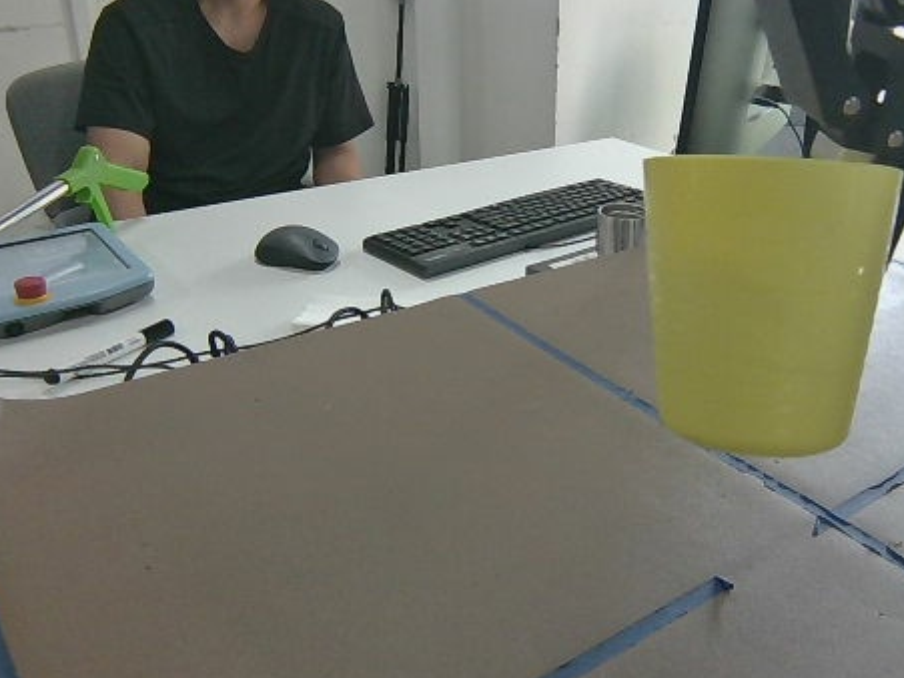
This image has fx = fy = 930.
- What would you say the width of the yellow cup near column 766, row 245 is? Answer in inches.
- 2.5 inches
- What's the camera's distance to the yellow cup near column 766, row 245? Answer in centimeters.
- 24.7 centimeters
